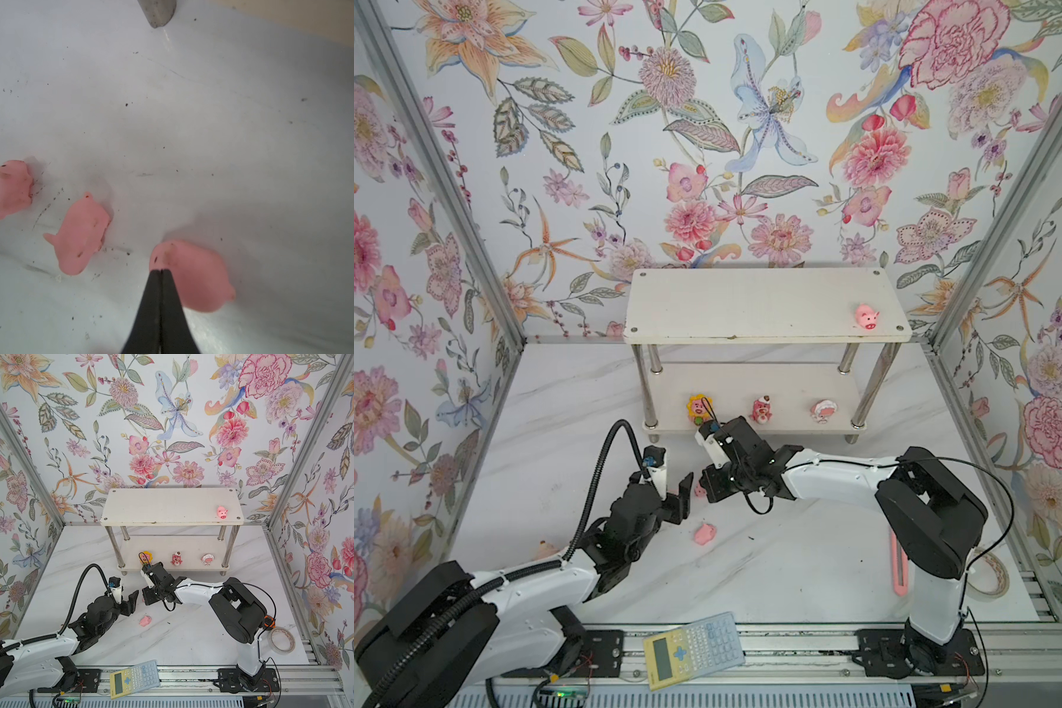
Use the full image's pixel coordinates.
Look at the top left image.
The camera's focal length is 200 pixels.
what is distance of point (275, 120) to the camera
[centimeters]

It's about 12.2 centimeters away.

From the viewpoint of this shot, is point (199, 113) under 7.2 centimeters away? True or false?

false

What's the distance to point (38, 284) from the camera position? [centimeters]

Close to 16.3 centimeters.

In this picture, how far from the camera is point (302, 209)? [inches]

It's roughly 4.5 inches from the lens.

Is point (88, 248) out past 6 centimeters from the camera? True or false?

true

